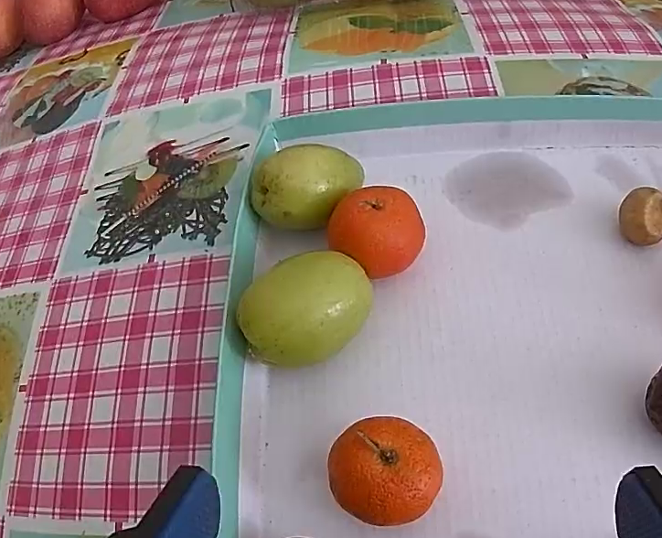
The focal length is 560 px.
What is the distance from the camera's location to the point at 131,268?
0.268m

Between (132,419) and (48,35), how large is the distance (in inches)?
16.04

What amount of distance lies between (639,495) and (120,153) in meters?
0.322

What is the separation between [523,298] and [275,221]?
0.353 ft

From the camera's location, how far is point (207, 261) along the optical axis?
0.856ft

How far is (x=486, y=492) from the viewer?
0.575 ft

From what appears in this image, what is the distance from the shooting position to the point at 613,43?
30.8cm

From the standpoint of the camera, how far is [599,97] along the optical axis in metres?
0.245

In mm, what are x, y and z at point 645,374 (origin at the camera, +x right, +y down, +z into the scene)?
(120, 39, 188)

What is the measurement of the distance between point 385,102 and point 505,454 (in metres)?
0.203

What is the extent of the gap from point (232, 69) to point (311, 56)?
0.169ft

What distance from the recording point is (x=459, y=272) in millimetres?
230

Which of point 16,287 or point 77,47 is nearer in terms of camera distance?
point 16,287

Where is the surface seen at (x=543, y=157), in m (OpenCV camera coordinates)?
(0.104, -0.057, 0.262)

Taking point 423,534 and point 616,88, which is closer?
point 423,534

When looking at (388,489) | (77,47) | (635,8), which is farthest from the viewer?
(77,47)

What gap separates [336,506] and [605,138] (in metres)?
0.219

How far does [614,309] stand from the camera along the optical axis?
207 mm

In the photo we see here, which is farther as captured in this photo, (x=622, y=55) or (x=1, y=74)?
(x=1, y=74)

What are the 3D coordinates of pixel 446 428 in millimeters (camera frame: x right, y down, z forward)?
(41, 57, 192)

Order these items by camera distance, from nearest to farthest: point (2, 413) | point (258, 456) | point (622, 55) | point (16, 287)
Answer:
point (258, 456), point (2, 413), point (16, 287), point (622, 55)

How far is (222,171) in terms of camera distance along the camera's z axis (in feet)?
0.975

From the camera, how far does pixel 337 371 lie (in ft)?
0.697
